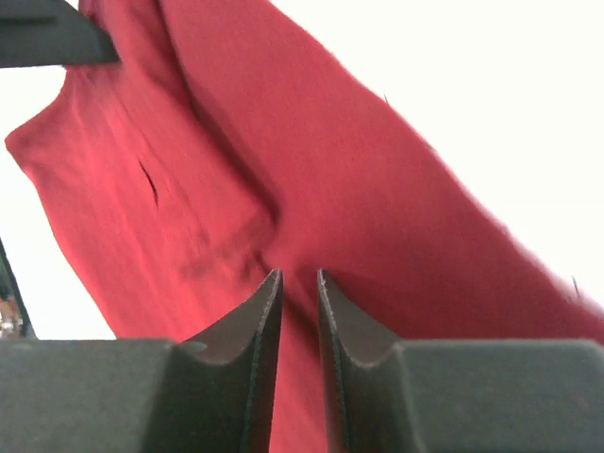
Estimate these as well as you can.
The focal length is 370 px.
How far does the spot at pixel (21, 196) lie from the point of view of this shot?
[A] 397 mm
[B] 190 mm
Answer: [A]
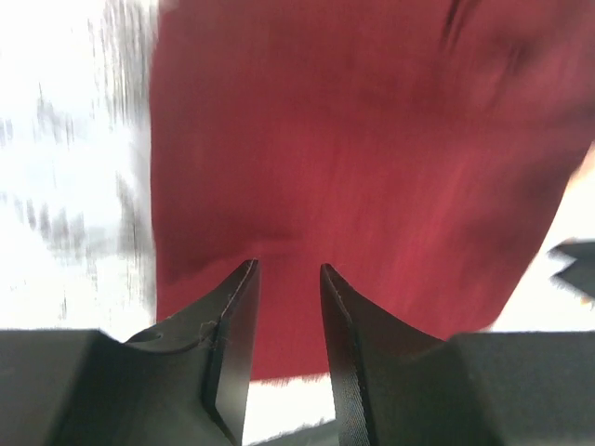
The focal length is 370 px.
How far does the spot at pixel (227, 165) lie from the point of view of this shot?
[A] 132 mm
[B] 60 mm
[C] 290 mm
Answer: [A]
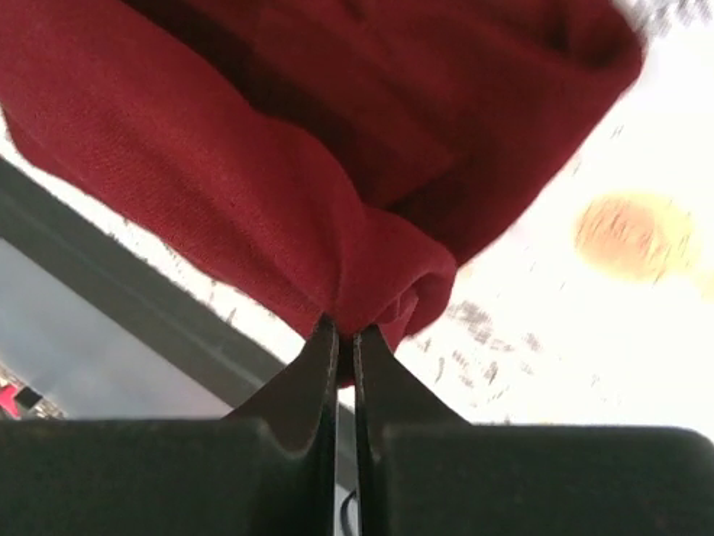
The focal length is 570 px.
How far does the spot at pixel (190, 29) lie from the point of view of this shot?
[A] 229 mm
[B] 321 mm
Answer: [A]
